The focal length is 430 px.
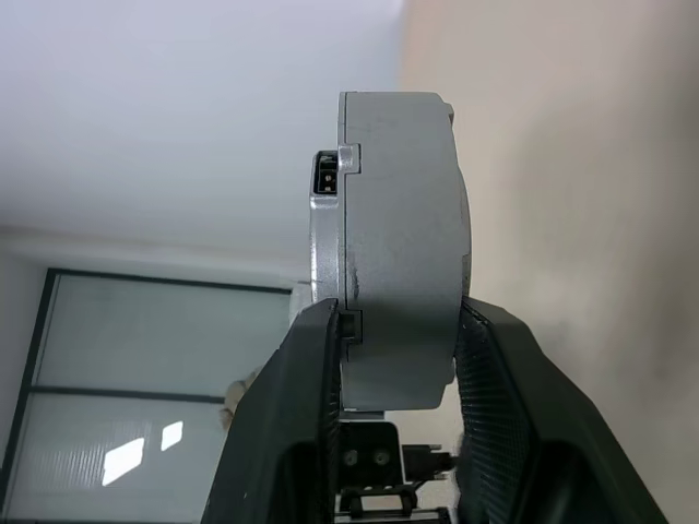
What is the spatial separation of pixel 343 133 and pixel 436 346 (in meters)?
0.054

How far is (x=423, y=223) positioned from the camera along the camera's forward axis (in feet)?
0.304

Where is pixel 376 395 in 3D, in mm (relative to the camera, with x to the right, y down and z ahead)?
(8, 33, 107)

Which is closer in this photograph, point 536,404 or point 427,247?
point 536,404

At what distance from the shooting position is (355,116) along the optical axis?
0.106m

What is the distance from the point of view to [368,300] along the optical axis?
0.092m

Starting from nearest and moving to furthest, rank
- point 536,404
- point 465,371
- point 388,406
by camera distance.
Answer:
1. point 536,404
2. point 465,371
3. point 388,406

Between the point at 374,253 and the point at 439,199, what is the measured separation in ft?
0.062

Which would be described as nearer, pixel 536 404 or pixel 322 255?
pixel 536 404

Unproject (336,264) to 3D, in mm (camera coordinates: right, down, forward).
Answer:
(-2, 0, 98)

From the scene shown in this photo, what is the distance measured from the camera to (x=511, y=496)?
6.7 cm

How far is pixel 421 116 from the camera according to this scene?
4.20 inches

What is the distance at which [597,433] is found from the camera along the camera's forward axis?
6.3 centimetres

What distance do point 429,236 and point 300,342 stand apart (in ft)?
0.119

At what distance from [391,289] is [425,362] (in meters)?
0.021

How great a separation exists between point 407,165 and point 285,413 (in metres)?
0.061

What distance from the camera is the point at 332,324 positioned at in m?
0.083

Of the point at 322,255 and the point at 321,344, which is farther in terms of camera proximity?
the point at 322,255

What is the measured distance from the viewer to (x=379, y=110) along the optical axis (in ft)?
0.354

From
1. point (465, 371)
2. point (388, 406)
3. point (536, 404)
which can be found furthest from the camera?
point (388, 406)

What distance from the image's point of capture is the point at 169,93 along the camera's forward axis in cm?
89.5

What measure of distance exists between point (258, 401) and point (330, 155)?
2.70 inches

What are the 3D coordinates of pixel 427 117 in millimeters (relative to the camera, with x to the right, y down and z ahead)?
(20, -36, 107)
